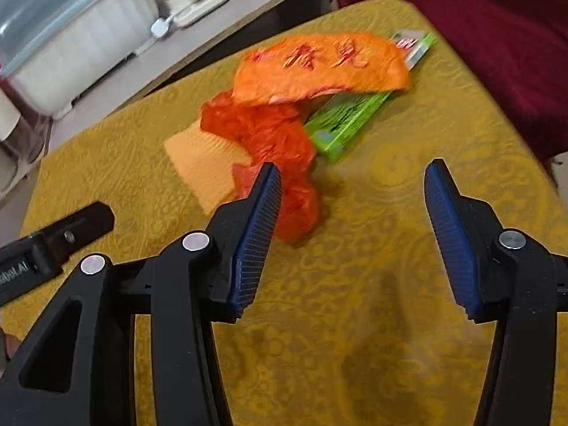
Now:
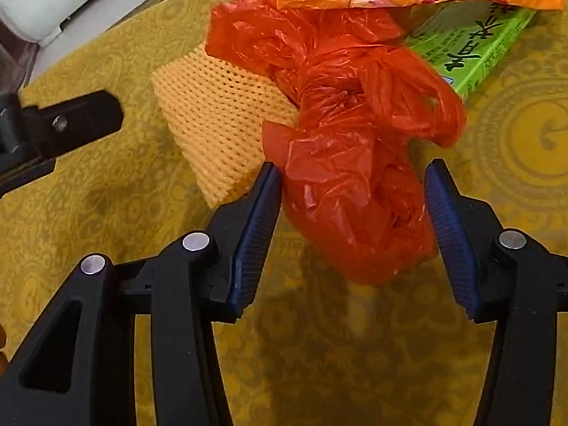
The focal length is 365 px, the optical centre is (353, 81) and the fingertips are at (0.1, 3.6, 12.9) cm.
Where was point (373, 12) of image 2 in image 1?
[282, 104]
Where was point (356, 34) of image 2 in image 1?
[274, 116]
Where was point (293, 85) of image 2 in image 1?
[249, 145]
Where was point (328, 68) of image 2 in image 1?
[262, 134]
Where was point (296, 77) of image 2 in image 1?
[249, 140]
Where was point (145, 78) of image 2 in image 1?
[157, 146]
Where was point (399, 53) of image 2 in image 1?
[293, 126]
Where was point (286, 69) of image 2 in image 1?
[245, 136]
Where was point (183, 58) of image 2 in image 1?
[183, 132]
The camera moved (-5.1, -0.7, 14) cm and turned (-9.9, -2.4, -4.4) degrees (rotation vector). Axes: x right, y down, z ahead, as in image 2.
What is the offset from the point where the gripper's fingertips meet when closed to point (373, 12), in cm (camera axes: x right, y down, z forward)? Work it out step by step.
In image 1: (282, 104)
Lens distortion: small
Without the rotation = (282, 104) rotated by (9.9, 2.4, 4.4) degrees = (298, 36)
Parallax in x = 298 − 373 = -75 px
Pixels from centre = 298 − 353 = -55 px
Depth = (focal length × move right − pixels from centre × move ahead) / parallax = (365 × (-5.1) − (-55) × 14) / (-75) = (-1861.5 − (-770)) / (-75) = -1091.5 / (-75) = 14.6 cm
Right of the camera = (x − centre x) × depth / focal length = (373 − 353) × 14.6 / 365 = 0.8 cm
Down from the camera = (y − centre y) × depth / focal length = (12 − 81) × 14.6 / 365 = -2.8 cm
From the fingertips = (right, down, depth) − fingertips = (0.8, -2.8, 14.6) − (0.1, 3.6, 12.9) = (0.7, -6.4, 1.7) cm
Between the fingers? no
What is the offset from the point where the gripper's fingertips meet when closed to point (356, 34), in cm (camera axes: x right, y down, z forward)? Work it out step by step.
In image 1: (274, 116)
Lens distortion: small
Without the rotation = (274, 116) rotated by (9.9, 2.4, 4.4) degrees = (290, 47)
Parallax in x = 290 − 356 = -66 px
Pixels from centre = 290 − 353 = -63 px
Depth = (focal length × move right − pixels from centre × move ahead) / parallax = (365 × (-5.1) − (-63) × 14) / (-66) = (-1861.5 − (-882)) / (-66) = -979.5 / (-66) = 14.8 cm
Right of the camera = (x − centre x) × depth / focal length = (356 − 353) × 14.8 / 365 = 0.1 cm
Down from the camera = (y − centre y) × depth / focal length = (34 − 81) × 14.8 / 365 = -1.9 cm
From the fingertips = (right, down, depth) − fingertips = (0.1, -1.9, 14.8) − (0.1, 3.6, 12.9) = (0.0, -5.5, 1.9) cm
Between the fingers? no
